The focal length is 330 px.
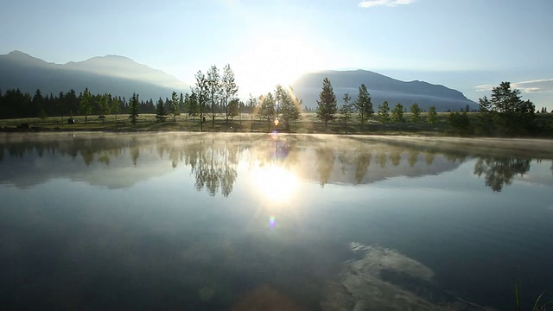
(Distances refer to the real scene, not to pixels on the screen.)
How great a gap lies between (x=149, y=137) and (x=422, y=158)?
4482 cm

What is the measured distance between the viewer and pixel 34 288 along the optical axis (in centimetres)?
670

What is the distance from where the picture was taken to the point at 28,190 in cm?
1587

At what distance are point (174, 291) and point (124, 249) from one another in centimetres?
299

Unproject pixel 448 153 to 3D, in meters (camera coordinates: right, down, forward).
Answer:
(20.44, -0.26, 38.78)

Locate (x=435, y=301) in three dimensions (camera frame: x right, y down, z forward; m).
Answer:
(3.21, 2.96, 6.58)

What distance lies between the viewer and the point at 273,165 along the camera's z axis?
84.9ft

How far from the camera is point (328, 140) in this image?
60469 millimetres

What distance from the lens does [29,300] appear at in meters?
6.25

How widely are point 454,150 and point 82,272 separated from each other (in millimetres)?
45227

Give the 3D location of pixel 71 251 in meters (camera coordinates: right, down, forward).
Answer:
(-5.40, 2.53, 8.55)

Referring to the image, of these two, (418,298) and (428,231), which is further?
(428,231)

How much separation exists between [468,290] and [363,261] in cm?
236

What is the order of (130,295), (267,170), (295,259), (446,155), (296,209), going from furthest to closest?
(446,155) → (267,170) → (296,209) → (295,259) → (130,295)

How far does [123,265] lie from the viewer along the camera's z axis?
7805mm

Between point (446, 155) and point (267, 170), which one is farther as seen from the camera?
point (446, 155)

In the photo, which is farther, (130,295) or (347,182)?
(347,182)

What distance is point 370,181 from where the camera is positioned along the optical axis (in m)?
19.7

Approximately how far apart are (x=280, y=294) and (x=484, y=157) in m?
36.3

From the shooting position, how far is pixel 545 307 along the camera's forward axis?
6398 millimetres

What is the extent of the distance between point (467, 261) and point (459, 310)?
270cm

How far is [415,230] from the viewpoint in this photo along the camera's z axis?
36.1 ft

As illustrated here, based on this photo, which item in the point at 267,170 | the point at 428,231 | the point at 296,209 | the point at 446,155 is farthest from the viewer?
the point at 446,155
